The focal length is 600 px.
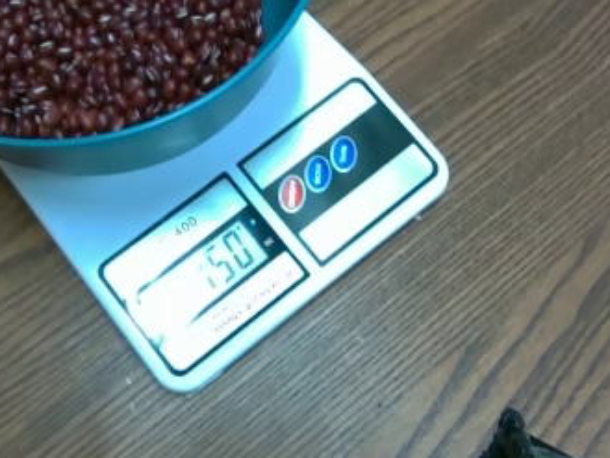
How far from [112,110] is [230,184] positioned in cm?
5.9

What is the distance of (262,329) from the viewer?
23.9cm

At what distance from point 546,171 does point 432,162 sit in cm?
5.7

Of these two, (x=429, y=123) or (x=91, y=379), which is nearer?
(x=91, y=379)

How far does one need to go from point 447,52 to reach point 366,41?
1.54 inches

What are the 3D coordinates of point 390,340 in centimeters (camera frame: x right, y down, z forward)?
(3.4, 4.6, 25.7)

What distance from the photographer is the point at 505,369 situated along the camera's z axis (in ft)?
0.848

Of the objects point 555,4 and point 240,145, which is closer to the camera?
point 240,145

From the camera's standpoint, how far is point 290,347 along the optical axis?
0.824 feet

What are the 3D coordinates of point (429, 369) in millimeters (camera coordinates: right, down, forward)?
(49, 57, 255)

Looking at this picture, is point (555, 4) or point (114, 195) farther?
point (555, 4)

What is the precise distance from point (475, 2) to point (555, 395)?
18.9 cm

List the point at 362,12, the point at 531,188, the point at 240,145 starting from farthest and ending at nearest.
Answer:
the point at 362,12
the point at 531,188
the point at 240,145

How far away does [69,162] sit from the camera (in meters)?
0.183

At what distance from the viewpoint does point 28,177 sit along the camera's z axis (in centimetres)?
24.4

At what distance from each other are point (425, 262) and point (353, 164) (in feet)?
0.172

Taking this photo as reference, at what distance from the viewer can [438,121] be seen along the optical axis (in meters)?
0.294

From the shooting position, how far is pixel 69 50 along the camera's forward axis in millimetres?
225

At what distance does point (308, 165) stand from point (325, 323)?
2.62 inches

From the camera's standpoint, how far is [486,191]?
0.932 feet

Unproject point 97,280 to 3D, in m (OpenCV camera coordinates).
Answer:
(-0.084, 0.021, 0.234)

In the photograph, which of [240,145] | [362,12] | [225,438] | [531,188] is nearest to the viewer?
[225,438]

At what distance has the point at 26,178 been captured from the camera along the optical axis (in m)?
0.244
